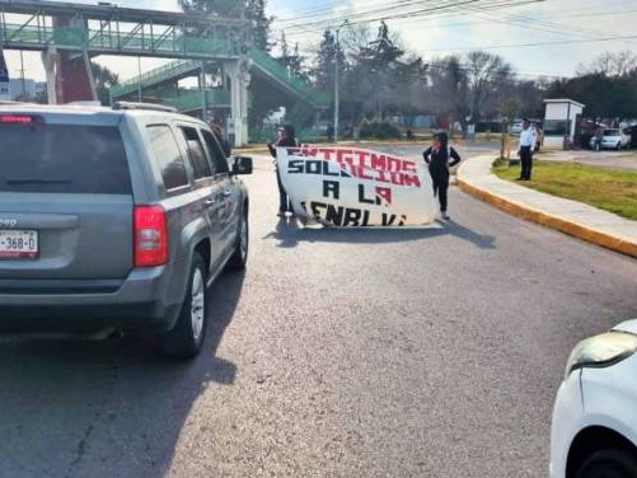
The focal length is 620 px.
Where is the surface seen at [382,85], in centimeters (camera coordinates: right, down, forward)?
(769, -1858, 7561)

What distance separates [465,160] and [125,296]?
27.7m

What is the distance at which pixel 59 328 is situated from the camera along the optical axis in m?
3.92

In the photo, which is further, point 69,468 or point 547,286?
point 547,286

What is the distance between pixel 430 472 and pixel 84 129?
2.98 metres

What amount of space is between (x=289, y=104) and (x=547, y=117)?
83.7 ft

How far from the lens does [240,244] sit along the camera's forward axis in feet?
24.5

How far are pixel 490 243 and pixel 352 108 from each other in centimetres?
6441

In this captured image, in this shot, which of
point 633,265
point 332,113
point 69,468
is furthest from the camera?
point 332,113

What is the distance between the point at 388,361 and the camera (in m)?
4.79

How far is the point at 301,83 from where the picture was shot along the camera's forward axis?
55.1 m

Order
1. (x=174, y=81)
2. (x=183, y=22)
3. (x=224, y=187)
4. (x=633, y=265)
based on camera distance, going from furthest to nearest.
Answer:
(x=174, y=81) > (x=183, y=22) > (x=633, y=265) > (x=224, y=187)

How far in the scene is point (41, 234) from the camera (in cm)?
385

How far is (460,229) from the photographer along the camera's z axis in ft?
36.1

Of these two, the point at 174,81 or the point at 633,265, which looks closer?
the point at 633,265

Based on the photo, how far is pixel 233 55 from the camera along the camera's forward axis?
154 ft

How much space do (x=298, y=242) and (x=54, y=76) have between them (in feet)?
123

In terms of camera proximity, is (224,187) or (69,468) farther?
(224,187)

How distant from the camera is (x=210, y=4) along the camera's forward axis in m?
70.9

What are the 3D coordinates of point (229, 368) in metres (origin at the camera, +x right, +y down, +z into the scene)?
(-0.67, 0.96, 4.62)

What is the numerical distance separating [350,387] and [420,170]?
7.44m

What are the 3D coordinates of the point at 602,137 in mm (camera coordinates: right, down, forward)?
(18839, -6725, 41957)

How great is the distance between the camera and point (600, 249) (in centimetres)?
935
